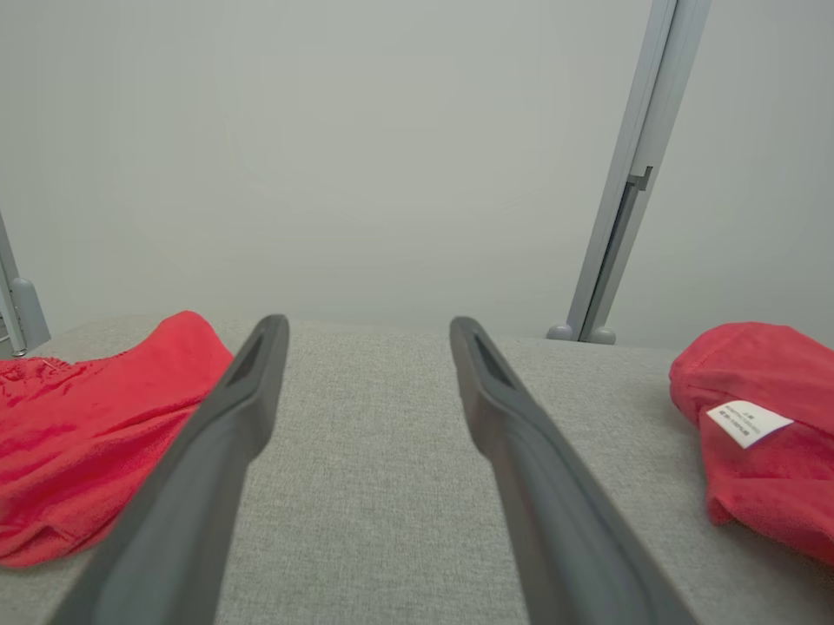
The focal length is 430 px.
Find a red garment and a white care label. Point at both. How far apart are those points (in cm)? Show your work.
Red garment: pixel (48, 432), depth ≈ 21.2 cm
White care label: pixel (747, 422), depth ≈ 22.8 cm
Gap across the image ≈ 37.3 cm
Depth gap = 22.8 - 21.2 = 1.6 cm
Distance = √(gap across the image² + depth gap²) = √(37.3² + 1.6²) = 37.3 cm
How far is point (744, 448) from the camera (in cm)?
22.2
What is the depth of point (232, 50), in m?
0.57
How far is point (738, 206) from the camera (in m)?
0.60
